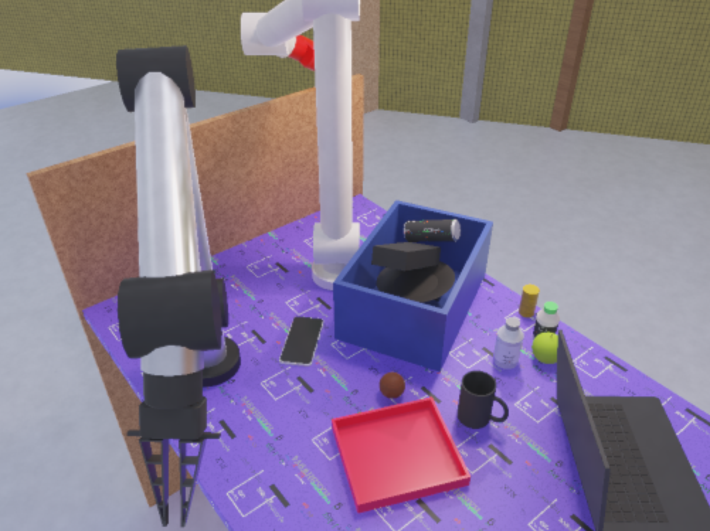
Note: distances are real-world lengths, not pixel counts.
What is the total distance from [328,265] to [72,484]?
4.280 ft

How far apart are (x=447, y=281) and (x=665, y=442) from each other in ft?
1.86

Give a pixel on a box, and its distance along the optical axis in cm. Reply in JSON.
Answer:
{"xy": [406, 255], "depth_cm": 141.0}

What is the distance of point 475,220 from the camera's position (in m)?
1.57

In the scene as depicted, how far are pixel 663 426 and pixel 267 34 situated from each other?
1.26m

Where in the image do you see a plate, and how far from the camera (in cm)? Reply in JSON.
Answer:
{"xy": [417, 282], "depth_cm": 153.4}

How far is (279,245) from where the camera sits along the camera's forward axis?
5.846 feet

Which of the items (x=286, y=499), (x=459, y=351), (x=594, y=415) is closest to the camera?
(x=286, y=499)

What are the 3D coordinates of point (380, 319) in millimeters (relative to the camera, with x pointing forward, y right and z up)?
(1377, 56, -118)

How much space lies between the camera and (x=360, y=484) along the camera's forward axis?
1163mm

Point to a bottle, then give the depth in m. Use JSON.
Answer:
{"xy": [508, 344], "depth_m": 1.355}

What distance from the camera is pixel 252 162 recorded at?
168.1cm

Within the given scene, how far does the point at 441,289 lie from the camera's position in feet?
4.87

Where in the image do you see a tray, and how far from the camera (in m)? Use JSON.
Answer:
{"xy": [398, 455], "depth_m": 1.214}

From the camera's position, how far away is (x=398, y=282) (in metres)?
1.54

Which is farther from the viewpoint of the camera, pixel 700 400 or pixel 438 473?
pixel 700 400

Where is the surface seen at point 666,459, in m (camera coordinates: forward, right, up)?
(1.194, 0.592, -0.368)

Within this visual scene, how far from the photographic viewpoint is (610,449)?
1213 mm

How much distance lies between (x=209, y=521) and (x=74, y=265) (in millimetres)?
1026

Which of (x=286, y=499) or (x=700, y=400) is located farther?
(x=700, y=400)

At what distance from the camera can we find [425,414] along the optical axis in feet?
4.25
